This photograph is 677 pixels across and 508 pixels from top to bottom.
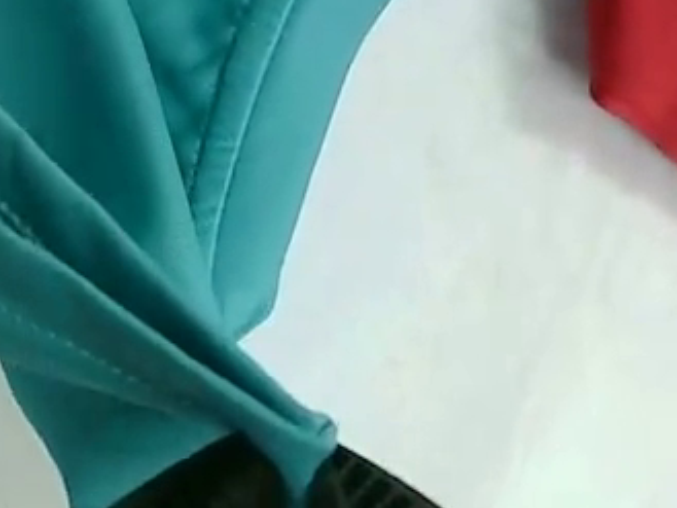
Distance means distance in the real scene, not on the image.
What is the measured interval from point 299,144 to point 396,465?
0.078 metres

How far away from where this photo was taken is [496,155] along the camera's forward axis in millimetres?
209

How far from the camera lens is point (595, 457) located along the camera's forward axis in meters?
0.219

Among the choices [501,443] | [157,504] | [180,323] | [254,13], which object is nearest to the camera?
[157,504]

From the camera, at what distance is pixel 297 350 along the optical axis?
0.207 m

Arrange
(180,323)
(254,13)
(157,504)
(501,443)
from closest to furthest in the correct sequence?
(157,504) → (180,323) → (254,13) → (501,443)

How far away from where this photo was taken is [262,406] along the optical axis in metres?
0.135

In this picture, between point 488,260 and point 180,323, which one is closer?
point 180,323

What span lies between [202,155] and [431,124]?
54 mm

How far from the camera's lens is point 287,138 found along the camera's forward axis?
0.606 ft

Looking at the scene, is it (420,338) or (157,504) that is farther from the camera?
(420,338)

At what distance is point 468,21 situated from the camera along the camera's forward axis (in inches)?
8.12

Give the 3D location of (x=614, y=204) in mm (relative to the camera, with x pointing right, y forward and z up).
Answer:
(63, 214, 11)

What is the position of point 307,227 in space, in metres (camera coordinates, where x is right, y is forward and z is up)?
(-0.007, 0.205, 0.006)

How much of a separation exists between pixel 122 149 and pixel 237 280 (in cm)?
3.4

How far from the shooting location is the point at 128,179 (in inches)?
6.78

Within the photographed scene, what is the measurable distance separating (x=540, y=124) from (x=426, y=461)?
0.266 ft

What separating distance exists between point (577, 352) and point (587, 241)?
0.085 feet

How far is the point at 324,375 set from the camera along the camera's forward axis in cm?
20.8

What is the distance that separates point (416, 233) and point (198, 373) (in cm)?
8.6

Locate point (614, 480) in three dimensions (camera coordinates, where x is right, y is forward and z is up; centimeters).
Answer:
(6.6, 22.0, -5.4)

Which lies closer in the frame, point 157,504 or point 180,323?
point 157,504

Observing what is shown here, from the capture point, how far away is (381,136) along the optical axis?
0.676 ft
